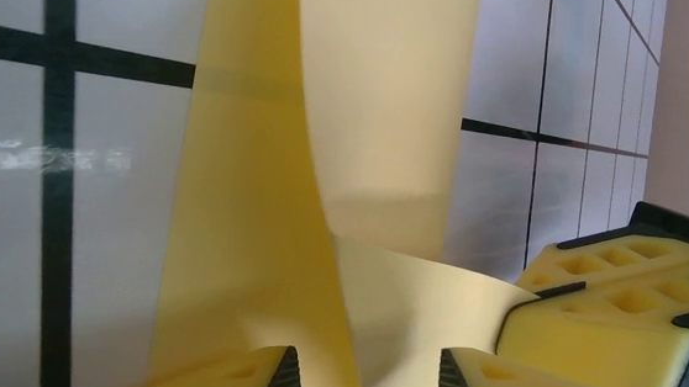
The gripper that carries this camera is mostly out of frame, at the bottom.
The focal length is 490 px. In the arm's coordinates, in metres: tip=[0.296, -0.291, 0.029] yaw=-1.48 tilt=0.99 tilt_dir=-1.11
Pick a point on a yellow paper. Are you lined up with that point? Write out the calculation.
Yellow paper: pixel (250, 271)
Going straight down, the gripper lands at: (294, 342)
Gap right in the picture ≈ -0.010 m
Gap up in the picture ≈ 0.019 m
Picture right, in the arm's axes = (cos(yaw), sin(yaw)) = (cos(-1.48), sin(-1.48)) = (0.091, -0.996)
Picture up, in the arm's axes = (-sin(yaw), cos(yaw)) = (0.996, 0.091)
Move = gap right · picture right + gap up · picture up = -0.010 · (0.091, -0.996) + 0.019 · (0.996, 0.091) = (0.018, 0.012) m
New position = tip + move = (0.296, -0.291) + (0.018, 0.012) = (0.314, -0.279) m
Length of the move = √(0.018² + 0.012²) = 0.022 m
Lined up (within 0.02 m)? 0.022 ≥ 0.02, so no
